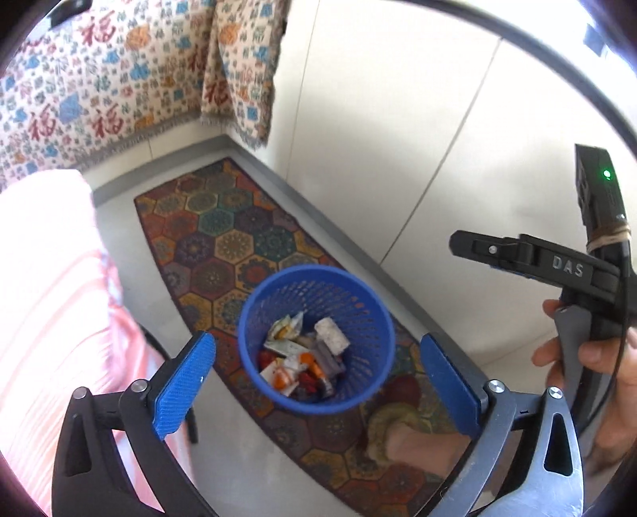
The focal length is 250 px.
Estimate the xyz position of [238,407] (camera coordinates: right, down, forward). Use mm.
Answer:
(-176, 331, 466)

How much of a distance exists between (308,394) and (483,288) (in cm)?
40.9

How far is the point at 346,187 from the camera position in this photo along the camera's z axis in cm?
58.1

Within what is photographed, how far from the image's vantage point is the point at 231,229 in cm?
75.4

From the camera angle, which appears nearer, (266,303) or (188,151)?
(266,303)

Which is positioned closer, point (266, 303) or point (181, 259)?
point (266, 303)

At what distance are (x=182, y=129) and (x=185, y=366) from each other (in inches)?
36.98

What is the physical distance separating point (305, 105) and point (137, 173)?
700 mm

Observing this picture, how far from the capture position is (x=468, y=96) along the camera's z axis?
10.08 inches

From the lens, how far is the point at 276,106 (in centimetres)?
60.8

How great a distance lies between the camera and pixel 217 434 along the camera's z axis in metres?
0.416

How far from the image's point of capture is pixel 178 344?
20.96 inches

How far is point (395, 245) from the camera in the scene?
530 millimetres

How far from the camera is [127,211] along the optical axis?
28.99 inches

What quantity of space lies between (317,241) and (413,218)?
0.368m

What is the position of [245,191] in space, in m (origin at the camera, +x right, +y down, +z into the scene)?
(-0.260, -0.262, 0.857)

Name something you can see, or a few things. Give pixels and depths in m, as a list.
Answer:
- pale grey floor (131,255): 0.644 m
- round blue perforated plastic wastebasket (279,394): 0.285 m
- plain white wall (398,119): 0.384 m
- collected trash (307,358): 0.477 m

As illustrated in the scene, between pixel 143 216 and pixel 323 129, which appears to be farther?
pixel 143 216
